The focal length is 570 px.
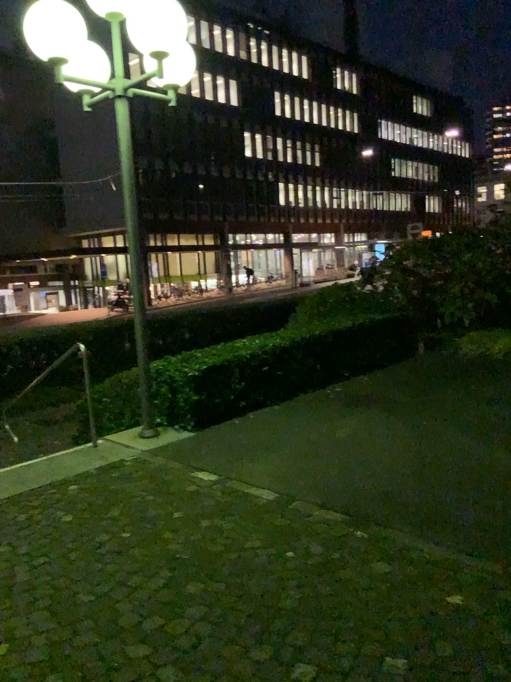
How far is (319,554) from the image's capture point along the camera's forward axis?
3.01m

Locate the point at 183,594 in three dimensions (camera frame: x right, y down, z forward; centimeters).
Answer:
(-34, 124, 271)

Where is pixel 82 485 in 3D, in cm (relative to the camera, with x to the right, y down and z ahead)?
(-130, 114, 429)

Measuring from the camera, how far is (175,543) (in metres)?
3.25

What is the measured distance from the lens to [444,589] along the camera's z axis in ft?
8.54

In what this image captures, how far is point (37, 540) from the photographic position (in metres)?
3.41

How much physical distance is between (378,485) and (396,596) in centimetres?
140

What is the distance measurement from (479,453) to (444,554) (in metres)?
1.73

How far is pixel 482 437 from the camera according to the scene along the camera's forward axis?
4.85 meters

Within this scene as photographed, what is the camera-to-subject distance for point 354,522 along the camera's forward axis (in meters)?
3.37

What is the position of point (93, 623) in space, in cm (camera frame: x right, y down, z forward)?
(-72, 129, 254)

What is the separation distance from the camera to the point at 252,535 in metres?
3.29

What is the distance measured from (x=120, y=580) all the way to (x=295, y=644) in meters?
1.04

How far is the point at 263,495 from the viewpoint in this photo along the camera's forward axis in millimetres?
3875

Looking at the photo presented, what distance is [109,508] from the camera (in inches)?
150
